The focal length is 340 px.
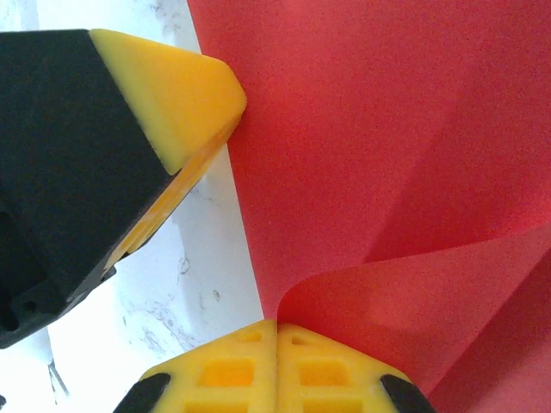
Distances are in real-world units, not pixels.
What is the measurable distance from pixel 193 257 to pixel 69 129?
0.091 m

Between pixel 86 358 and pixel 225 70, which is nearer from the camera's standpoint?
pixel 225 70

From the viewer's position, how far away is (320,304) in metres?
0.088

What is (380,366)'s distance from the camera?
0.066m

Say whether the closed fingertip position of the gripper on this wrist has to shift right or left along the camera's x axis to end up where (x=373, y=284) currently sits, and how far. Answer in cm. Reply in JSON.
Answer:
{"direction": "right", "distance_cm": 2.2}

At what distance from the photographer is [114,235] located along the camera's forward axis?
71 millimetres

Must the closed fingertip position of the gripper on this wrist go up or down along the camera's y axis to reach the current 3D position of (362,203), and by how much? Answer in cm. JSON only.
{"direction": "up", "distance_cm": 3.7}

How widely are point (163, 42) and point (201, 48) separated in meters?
0.032

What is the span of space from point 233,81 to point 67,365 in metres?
0.517

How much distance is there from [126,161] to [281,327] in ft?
0.175

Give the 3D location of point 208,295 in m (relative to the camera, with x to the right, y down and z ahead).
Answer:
(-0.029, 0.038, 0.149)

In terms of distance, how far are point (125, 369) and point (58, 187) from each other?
0.801 feet

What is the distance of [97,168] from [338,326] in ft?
0.218

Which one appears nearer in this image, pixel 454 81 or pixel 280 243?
pixel 454 81

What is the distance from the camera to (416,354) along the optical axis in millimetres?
74

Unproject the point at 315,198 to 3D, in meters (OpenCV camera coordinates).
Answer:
(0.011, -0.003, 0.093)

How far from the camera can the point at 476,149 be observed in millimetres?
63

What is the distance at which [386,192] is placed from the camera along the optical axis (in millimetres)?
78

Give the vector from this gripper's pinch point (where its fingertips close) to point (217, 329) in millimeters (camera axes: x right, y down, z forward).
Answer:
(-26, 17, 55)

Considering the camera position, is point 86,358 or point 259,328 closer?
point 259,328

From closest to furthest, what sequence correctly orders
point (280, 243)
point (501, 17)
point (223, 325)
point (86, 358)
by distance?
point (501, 17) < point (280, 243) < point (223, 325) < point (86, 358)

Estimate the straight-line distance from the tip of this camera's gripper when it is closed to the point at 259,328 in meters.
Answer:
0.012

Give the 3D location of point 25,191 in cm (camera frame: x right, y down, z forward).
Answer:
(-5.1, -0.4, 6.9)

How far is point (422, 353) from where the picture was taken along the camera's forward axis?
73mm

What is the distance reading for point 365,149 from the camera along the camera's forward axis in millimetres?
80

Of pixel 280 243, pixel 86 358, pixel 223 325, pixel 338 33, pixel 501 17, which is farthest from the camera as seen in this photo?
pixel 86 358

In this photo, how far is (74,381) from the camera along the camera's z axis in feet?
1.449
